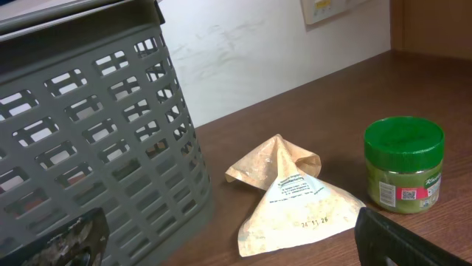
Want the jar closer to the image centre? Push it from which side, left or right? right
If a crop mistakenly cut the jar out of the photo, which half was removed, right or left? right
Could a small leftward step, from the camera's view, help line the gripper up with the package? no
To come at the package from its side facing away from the gripper, should you approach it from its right or left, in the camera's view? right
